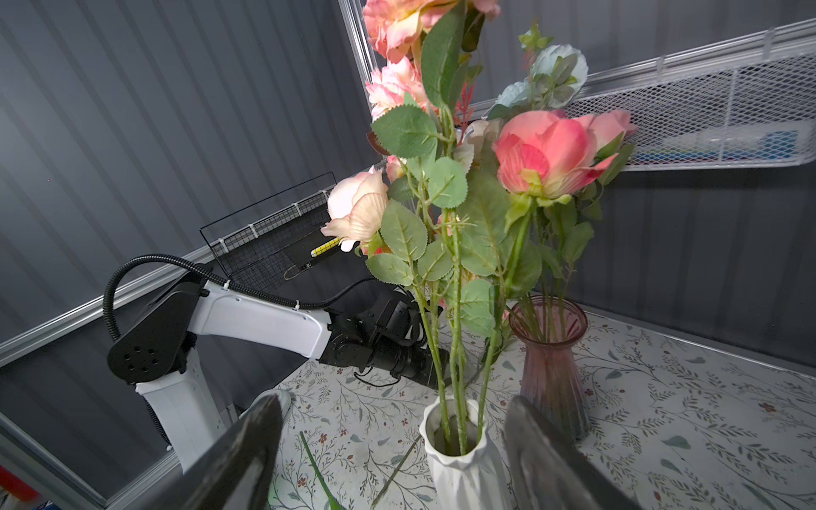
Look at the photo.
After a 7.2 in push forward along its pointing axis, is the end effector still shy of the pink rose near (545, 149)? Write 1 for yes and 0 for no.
0
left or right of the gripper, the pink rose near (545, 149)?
Right
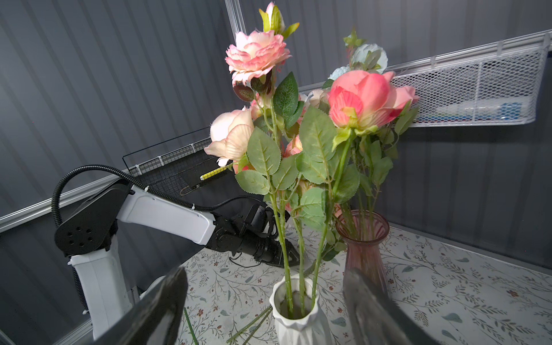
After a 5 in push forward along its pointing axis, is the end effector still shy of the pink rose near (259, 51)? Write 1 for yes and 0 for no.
1
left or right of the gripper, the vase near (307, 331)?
Right
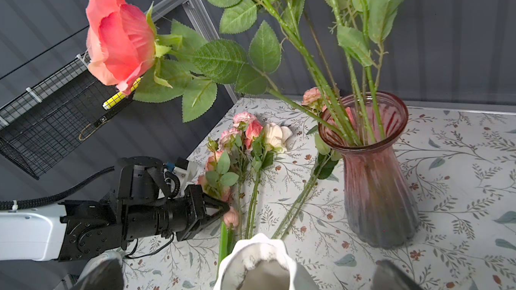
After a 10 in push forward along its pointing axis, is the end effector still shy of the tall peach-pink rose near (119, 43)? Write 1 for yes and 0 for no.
0
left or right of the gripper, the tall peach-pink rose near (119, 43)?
Left
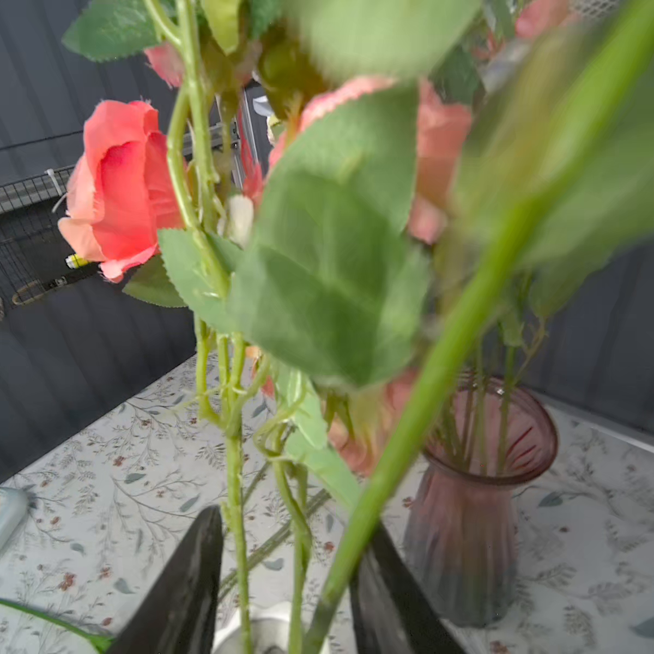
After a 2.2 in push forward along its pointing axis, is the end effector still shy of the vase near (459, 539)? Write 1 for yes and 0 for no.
1
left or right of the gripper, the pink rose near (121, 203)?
Left
